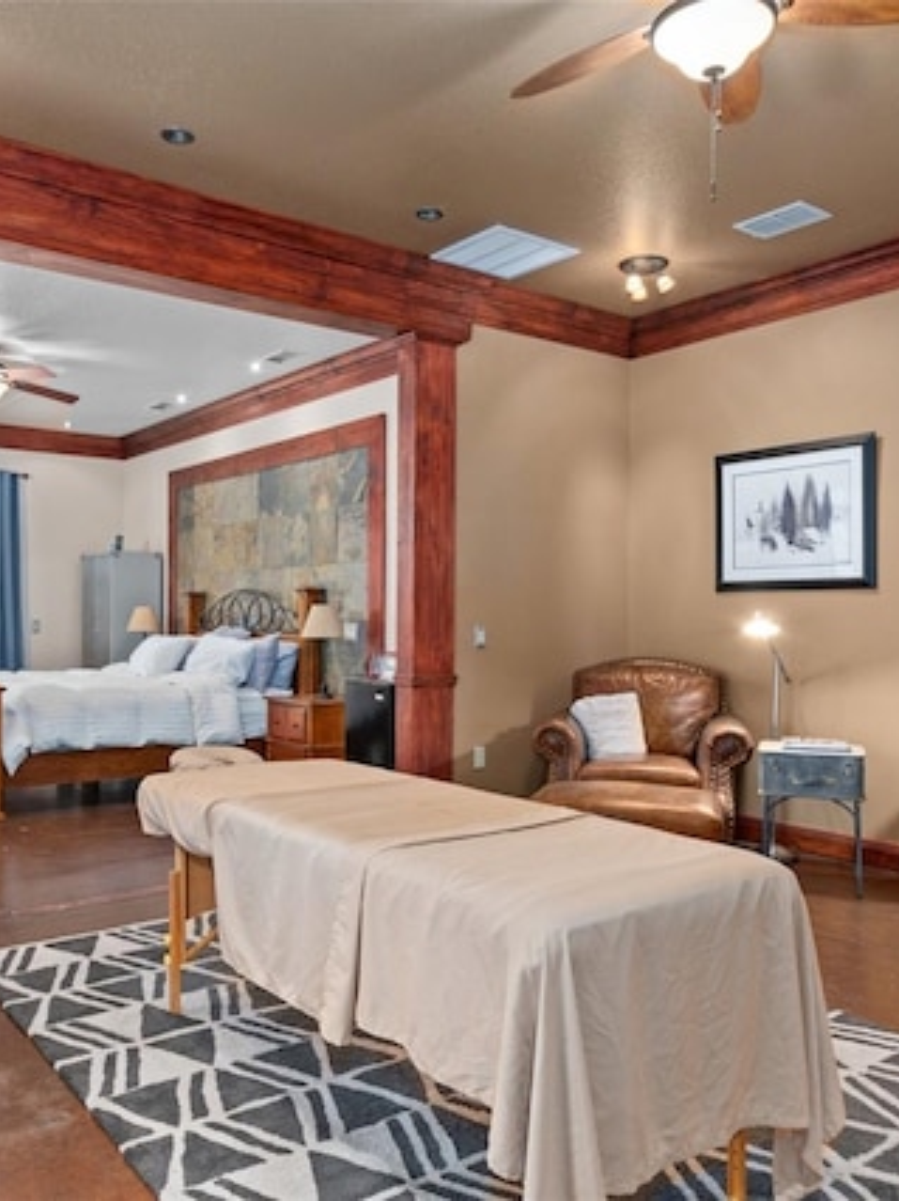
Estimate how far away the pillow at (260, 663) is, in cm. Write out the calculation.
Edge pixels: (271, 634), (259, 692)
True size: about 40.3 cm
Size in pixels = sqrt((271 - 259)^2 + (692 - 634)^2) = 59 px
Focal length: about 1040 px
Depth = focal length * true size / size in pixels = 1040 * 40.3 / 59 = 710.4 cm
